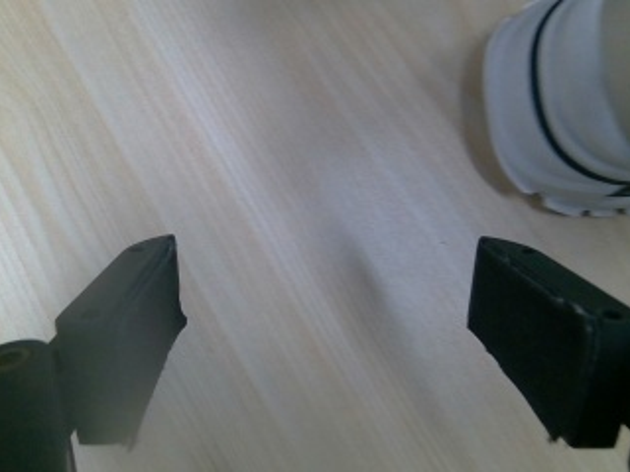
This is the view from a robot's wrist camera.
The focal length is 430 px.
Query: Along the optical axis, what's the offset from pixel [130, 301] to pixel [463, 372] in cm? A rough figure will do. Return JSON.
Result: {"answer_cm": 9}
Query: Tell me which of pixel [142, 276] and pixel [105, 75] is more distant from the lens. Return JSON.
Result: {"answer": "pixel [105, 75]"}
Query: Camera-to-pixel [111, 34] range in cm? A rough figure will do. Return JSON.
Result: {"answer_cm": 16}
Query: What's the depth to pixel [365, 451] in cm? A rough figure will do. Return JSON.
Result: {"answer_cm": 16}
Query: distance pixel [463, 372] and pixel [130, 301]
In cm, please. A rough figure will do. Return JSON.
Result: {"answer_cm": 13}
